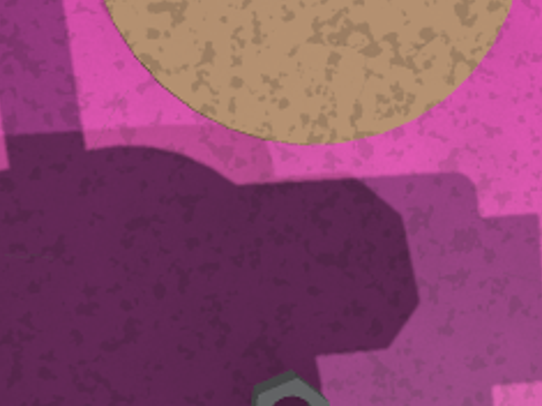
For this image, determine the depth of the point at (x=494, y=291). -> 20.8 cm.
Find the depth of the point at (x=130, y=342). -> 19.7 cm.
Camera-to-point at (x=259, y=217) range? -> 20.0 cm.
